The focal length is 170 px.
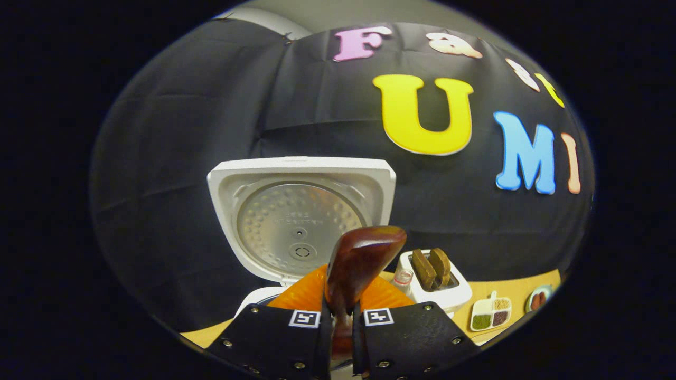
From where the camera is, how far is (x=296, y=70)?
1.719ft

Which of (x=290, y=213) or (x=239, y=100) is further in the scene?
(x=239, y=100)

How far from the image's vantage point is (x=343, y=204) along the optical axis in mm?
179

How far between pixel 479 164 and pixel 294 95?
699 millimetres

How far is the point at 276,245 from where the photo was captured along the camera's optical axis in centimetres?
19.5

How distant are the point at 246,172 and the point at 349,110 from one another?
18.05 inches

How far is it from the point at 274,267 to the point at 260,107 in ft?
2.15

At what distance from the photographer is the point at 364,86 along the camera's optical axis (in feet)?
1.49

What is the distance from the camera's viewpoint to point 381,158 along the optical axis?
0.48m

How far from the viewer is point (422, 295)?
21.0 centimetres

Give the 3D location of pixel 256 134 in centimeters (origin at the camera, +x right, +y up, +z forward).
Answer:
(-32.5, 26.7, 57.5)

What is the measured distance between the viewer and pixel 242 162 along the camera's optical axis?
15.6 cm

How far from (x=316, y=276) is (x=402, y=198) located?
0.42 m

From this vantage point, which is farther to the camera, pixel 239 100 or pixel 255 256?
pixel 239 100

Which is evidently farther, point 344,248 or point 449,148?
point 449,148

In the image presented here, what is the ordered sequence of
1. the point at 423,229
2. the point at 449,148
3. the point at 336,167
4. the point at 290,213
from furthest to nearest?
the point at 423,229
the point at 449,148
the point at 290,213
the point at 336,167

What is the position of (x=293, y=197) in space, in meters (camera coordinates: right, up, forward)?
(-0.047, -0.004, 0.171)

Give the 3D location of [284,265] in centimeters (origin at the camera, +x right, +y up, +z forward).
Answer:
(-7.6, -11.2, 20.9)

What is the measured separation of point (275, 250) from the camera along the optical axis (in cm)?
19.8

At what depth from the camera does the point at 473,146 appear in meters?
0.37

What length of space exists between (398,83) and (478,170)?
0.39 meters

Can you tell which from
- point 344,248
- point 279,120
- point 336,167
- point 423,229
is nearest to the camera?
point 344,248

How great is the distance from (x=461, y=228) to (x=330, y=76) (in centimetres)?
74.6
